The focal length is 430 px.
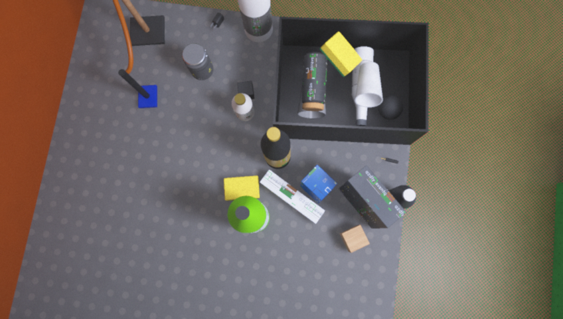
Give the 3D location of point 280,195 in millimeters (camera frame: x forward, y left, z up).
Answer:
(1202, 3, -100)

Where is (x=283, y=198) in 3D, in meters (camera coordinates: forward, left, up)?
(1.201, -0.005, -0.110)

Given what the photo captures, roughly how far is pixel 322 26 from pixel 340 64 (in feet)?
0.439

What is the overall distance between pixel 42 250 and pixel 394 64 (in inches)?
46.30

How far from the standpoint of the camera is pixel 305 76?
3.767 feet

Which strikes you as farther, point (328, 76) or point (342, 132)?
point (328, 76)

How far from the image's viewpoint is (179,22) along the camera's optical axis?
52.76 inches

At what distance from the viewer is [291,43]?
1.300m

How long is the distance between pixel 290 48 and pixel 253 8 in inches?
8.73

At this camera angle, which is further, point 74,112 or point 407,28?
point 74,112

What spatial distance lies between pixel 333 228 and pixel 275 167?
0.793ft

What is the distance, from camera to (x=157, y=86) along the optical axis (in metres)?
1.302

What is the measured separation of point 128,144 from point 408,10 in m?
1.595

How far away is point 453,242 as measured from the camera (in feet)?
6.485

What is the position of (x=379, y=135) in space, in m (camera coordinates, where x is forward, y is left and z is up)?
(1.157, -0.266, 0.066)

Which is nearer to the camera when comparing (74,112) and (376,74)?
(376,74)

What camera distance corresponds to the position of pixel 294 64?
130.5 cm

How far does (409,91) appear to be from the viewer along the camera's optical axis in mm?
1269

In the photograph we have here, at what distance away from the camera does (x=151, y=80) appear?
1310mm

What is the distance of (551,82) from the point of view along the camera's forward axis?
2092mm

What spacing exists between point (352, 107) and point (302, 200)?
32.1cm
